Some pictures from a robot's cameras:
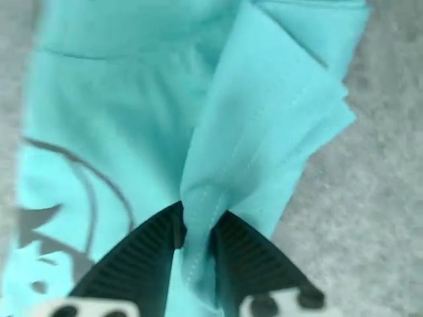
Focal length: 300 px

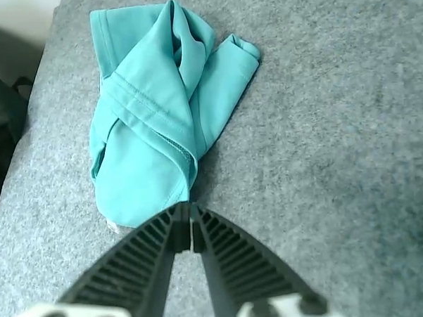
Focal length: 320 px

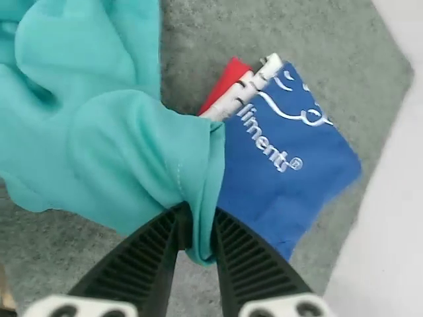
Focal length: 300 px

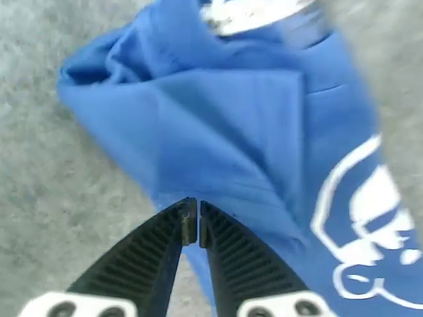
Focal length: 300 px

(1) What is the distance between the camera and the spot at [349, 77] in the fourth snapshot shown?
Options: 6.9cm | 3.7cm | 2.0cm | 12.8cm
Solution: 12.8cm
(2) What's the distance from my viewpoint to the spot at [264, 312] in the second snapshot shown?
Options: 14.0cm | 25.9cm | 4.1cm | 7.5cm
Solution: 7.5cm
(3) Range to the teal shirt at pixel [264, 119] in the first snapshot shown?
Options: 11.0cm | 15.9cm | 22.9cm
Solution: 11.0cm
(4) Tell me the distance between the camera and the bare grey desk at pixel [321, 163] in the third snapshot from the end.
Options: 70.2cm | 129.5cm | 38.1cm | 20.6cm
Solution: 20.6cm
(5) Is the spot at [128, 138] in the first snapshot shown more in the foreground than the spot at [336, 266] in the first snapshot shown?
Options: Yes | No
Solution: Yes
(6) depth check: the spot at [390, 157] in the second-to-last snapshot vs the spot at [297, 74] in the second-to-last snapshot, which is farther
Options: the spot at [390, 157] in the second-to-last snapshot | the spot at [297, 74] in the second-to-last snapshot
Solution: the spot at [390, 157] in the second-to-last snapshot
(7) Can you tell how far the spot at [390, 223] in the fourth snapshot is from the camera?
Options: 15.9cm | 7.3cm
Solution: 15.9cm
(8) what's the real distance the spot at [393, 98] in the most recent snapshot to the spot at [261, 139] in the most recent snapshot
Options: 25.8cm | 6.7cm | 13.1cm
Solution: 6.7cm
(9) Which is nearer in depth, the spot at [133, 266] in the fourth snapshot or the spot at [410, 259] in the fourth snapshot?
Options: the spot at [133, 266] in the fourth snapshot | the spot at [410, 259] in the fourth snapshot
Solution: the spot at [133, 266] in the fourth snapshot
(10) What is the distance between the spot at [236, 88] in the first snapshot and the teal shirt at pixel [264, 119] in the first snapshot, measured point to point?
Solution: 1.5cm
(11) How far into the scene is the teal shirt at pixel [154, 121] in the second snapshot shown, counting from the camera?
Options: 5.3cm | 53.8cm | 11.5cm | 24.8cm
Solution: 24.8cm
